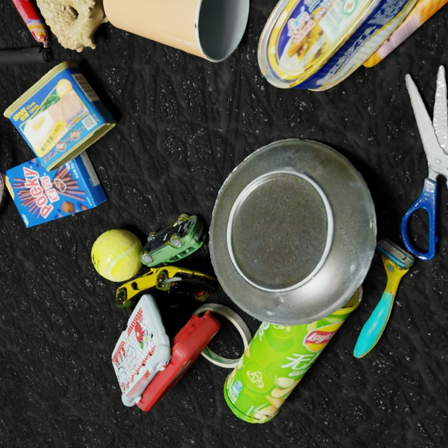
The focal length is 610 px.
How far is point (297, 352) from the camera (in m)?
0.621
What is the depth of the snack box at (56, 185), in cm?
80.6
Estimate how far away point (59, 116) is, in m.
0.672
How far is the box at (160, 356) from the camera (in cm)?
75.6
